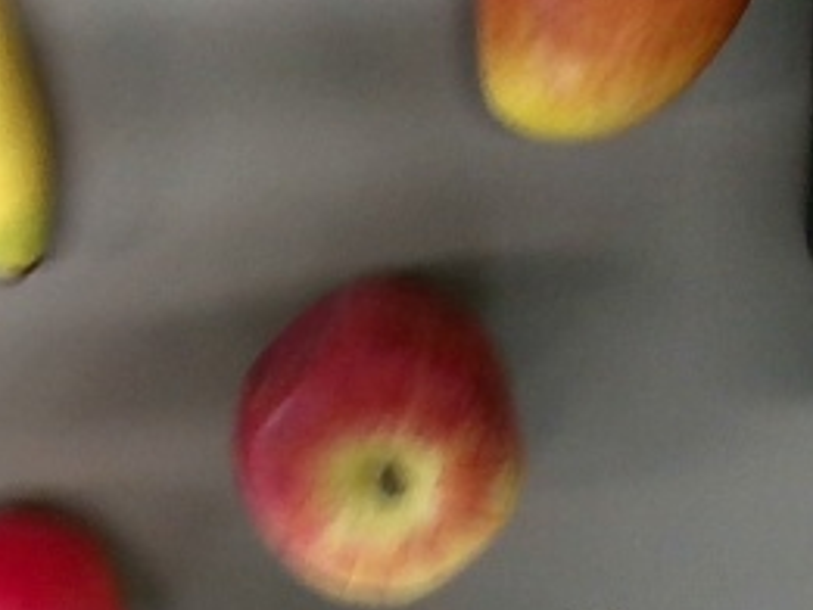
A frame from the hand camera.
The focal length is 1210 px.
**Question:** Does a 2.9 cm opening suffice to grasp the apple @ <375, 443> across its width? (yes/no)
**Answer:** no

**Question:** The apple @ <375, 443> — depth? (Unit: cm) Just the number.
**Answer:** 27.0

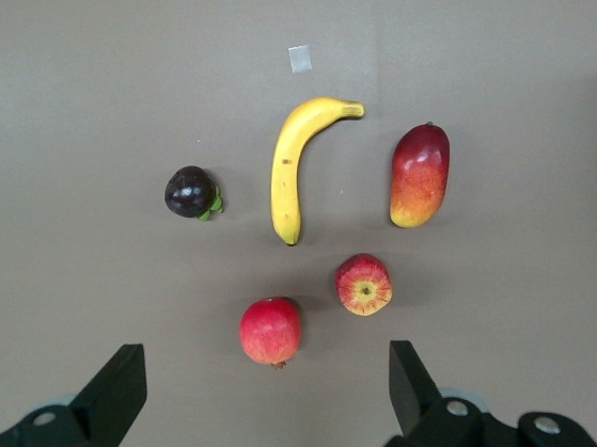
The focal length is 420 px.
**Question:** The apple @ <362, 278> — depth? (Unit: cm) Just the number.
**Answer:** 47.5

